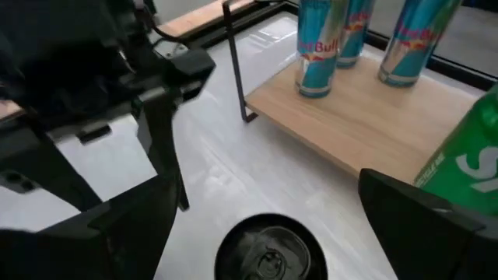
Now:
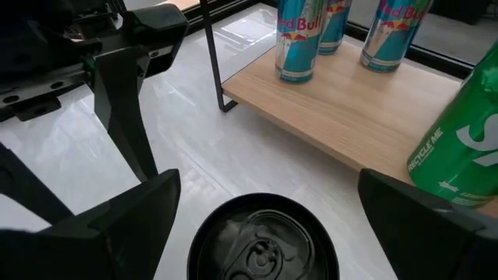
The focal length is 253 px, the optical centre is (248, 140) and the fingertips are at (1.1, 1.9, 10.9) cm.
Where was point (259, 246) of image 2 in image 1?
[268, 255]
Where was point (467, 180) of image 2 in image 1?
[467, 202]
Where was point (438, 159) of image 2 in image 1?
[441, 181]
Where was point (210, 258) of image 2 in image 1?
[231, 261]
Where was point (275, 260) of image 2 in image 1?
[280, 267]
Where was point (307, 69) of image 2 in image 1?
[325, 86]
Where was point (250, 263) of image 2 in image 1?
[260, 267]
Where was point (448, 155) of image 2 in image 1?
[449, 179]
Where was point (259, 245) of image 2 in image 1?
[268, 254]
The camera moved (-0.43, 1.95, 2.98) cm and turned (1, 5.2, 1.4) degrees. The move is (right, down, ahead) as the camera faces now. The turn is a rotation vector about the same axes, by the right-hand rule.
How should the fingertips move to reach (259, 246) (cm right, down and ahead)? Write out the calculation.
Same point in image 1: (268, 255)
Lens distortion: small
With the camera's turn undone = (268, 255) rotated by (-1, -5.2, -1.4) degrees = (248, 260)
Disparity in y = 260 - 246 = 14 px
Pixels from centre = 260 - 140 = 120 px
Depth = (focal length · move down - pixels from centre · move ahead) / disparity = (253 · 1.95 - 120 · 2.98) / 14 = (493.35 - 357.6) / 14 = 135.75 / 14 = 9.7 cm
Right of the camera = (x - centre x) · depth / focal length = (259 - 248) · 9.7 / 253 = 0.4 cm
Down from the camera = (y - centre y) · depth / focal length = (246 - 140) · 9.7 / 253 = 4.1 cm
From the fingertips = (right, down, depth) - fingertips = (0.4, 4.1, 9.7) - (1.1, 1.9, 10.9) = (-0.7, 2.2, -1.2) cm
Between the fingers? maybe
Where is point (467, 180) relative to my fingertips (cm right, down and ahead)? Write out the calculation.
Same point in image 1: (467, 202)
Lens distortion: small
With the camera's turn undone = (467, 202) rotated by (-1, -5.2, -1.4) degrees = (432, 197)
Disparity in x = 432 - 467 = -35 px
Pixels from centre = 432 - 248 = 184 px
Depth = (focal length · move right - pixels from centre · move ahead) / disparity = (253 · (-0.43) - 184 · 2.98) / (-35) = (-108.79 - 548.32) / (-35) = -657.11 / (-35) = 18.8 cm
Right of the camera ≈ 16.5 cm
Down from the camera ≈ 3.0 cm
From the fingertips = (right, down, depth) - fingertips = (16.5, 3.0, 18.8) - (1.1, 1.9, 10.9) = (15.4, 1.1, 7.9) cm
Between the fingers? no
